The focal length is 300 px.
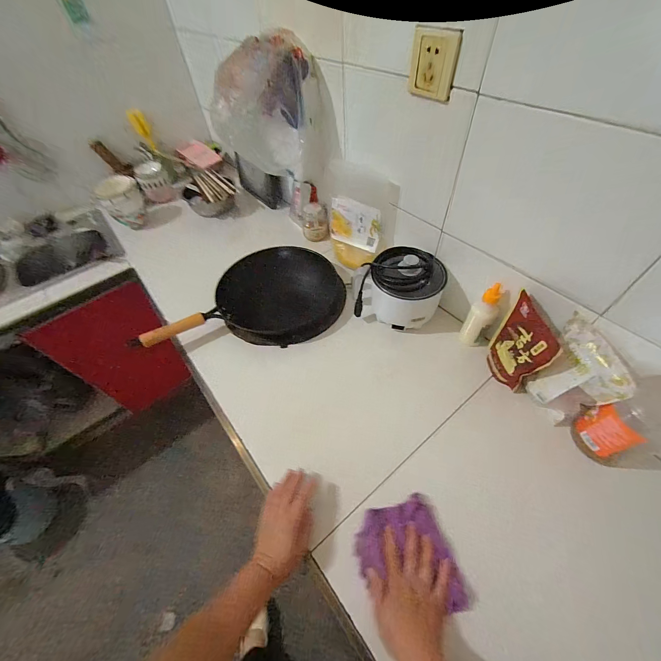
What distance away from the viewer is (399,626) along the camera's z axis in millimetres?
406

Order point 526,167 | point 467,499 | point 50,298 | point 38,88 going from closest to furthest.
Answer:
point 526,167 → point 467,499 → point 50,298 → point 38,88

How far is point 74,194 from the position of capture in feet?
4.264

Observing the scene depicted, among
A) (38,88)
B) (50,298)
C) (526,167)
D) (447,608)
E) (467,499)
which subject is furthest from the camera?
(38,88)

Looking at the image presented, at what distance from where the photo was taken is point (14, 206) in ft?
3.813

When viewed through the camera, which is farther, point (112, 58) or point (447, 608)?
point (112, 58)

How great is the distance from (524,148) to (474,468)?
27.93 inches

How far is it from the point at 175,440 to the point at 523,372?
1.312 m

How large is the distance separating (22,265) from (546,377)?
1.626m

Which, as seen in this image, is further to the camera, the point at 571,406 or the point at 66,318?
the point at 66,318

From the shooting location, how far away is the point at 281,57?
2.075ft

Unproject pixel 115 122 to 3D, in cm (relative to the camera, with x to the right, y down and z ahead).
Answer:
(-91.3, -88.5, 127.1)

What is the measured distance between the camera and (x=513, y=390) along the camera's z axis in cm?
64.2

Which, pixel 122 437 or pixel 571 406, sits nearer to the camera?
pixel 571 406

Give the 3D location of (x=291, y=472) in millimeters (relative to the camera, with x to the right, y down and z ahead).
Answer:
(-70, 259, 544)

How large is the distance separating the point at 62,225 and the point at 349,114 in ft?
4.094

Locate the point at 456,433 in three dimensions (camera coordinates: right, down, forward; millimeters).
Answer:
(327, 267, 775)

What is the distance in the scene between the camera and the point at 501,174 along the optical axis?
0.562m

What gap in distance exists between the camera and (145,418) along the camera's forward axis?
1.355 meters

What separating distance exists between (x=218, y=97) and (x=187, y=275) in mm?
678

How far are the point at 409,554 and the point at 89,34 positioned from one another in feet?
5.968

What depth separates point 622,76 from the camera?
0.396m

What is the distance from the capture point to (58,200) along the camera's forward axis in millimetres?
1271
